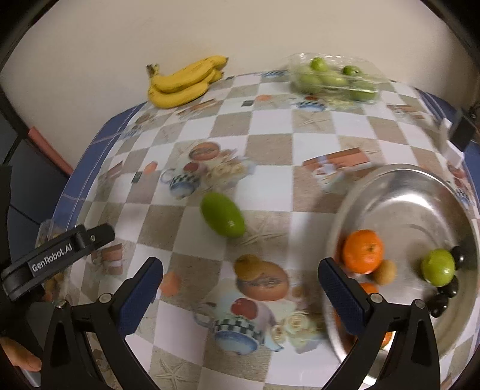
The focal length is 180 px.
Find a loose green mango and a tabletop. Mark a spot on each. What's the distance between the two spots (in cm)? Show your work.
Loose green mango: pixel (223, 214), depth ≈ 17.8 cm
Tabletop: pixel (270, 149), depth ≈ 23.8 cm
Offset across the image ≈ 10.2 cm
Depth offset = 23.8 − 17.8 = 6.0 cm
Straight-line distance = √(offset across the image² + depth offset²) = √(10.2² + 6.0²) = 11.8 cm
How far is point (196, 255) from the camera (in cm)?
19.8
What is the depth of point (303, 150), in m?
0.223
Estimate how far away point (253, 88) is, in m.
0.336
